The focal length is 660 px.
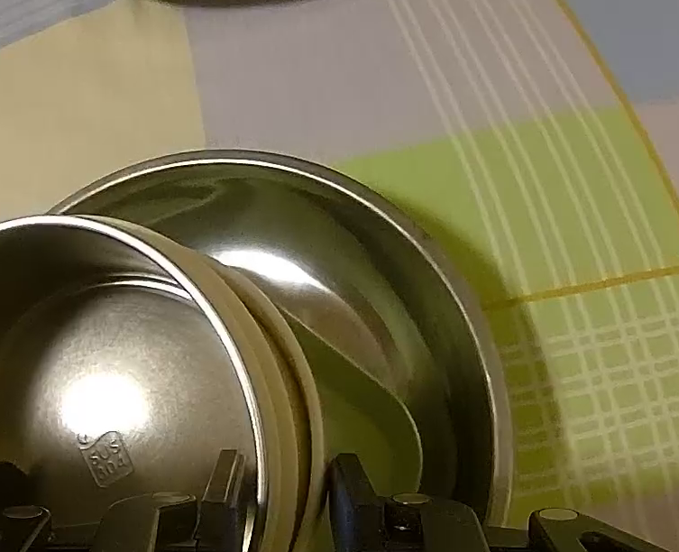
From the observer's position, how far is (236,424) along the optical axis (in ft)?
0.49

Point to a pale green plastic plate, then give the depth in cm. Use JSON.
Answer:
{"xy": [378, 396], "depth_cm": 21.0}

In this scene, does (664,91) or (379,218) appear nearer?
(379,218)

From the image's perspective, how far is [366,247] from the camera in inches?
8.53

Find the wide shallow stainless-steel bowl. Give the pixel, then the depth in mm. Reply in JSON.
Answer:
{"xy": [378, 243], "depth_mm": 214}

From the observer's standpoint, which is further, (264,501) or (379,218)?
(379,218)

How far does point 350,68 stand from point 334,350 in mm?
133

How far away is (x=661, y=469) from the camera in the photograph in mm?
198

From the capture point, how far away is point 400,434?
0.20 metres

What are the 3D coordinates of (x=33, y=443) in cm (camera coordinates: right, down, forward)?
(-7.8, 4.3, 15.7)

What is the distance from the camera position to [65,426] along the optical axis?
15.8 cm

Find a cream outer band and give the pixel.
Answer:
(71, 369)

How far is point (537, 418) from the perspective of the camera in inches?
8.40

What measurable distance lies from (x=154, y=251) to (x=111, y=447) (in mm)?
60

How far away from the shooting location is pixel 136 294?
159 mm

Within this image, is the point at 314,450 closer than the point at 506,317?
Yes

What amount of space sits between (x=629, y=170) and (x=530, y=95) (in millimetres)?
51

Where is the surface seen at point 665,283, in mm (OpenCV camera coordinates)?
(117, 2, 222)

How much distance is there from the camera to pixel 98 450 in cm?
15.5

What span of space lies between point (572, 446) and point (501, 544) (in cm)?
13.1
